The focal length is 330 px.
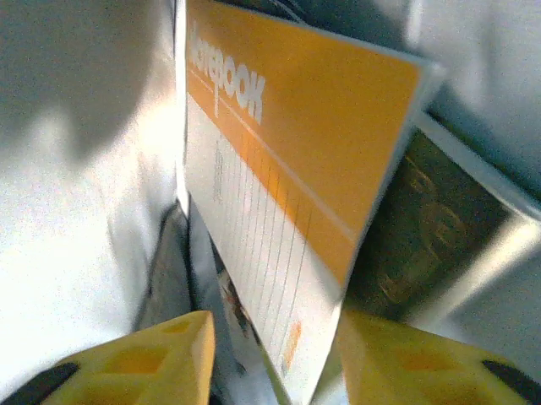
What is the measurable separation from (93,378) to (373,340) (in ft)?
0.183

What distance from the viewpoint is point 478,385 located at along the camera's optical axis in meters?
0.056

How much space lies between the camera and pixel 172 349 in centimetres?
6.9

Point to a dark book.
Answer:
(414, 237)

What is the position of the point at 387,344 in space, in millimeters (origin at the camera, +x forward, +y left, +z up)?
(70, -25, -30)

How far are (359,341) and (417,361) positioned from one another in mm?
12

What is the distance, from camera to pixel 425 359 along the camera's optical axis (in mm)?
68

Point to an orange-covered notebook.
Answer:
(279,169)

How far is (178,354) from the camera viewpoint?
6.7 centimetres

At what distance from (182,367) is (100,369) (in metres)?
0.015

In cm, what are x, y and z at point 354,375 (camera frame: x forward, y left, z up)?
(7.9, -2.0, -4.1)

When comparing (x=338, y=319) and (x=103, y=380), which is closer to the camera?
(x=103, y=380)

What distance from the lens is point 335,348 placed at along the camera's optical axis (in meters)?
0.103

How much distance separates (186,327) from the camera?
0.079m

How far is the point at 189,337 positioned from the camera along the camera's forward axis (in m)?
0.074

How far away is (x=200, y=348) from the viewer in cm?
7.9
